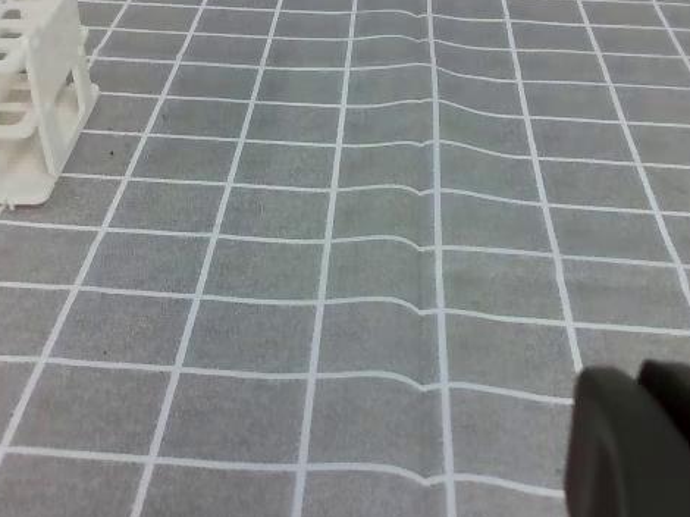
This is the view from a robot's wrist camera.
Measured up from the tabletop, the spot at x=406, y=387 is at 0.00 m.
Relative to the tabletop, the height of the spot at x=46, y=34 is 0.06 m.
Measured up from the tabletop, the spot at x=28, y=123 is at 0.04 m.
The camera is 0.22 m above the tabletop.
